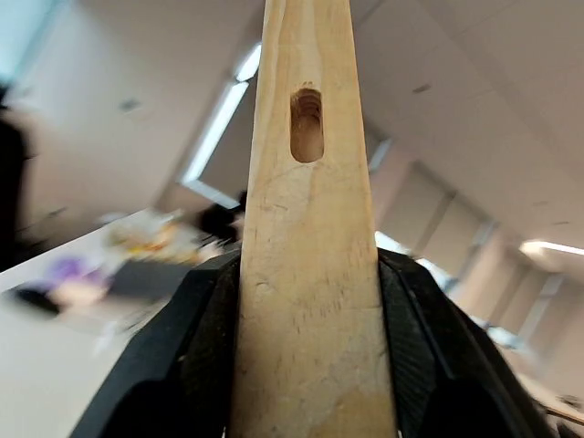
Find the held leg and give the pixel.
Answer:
[306, 182]

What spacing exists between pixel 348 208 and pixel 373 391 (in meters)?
0.049

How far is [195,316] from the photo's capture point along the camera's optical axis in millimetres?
59

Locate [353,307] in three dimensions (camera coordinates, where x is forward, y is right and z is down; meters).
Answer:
(0.074, 0.014, 0.019)

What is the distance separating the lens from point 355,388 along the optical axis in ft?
0.218

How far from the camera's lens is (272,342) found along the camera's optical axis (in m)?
0.071

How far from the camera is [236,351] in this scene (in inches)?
2.80

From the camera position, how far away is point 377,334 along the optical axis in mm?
71

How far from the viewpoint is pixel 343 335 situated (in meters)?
0.071

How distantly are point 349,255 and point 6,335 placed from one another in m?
0.648

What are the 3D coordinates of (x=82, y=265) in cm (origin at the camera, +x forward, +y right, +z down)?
(65.3, -51.7, 6.5)

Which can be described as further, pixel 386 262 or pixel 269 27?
pixel 269 27

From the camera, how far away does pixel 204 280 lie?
0.069 m

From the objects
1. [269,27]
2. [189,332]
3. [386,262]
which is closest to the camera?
[189,332]

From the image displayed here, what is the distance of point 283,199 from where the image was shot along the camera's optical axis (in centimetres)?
8.6

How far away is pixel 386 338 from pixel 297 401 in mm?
27

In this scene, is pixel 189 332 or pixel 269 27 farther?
pixel 269 27
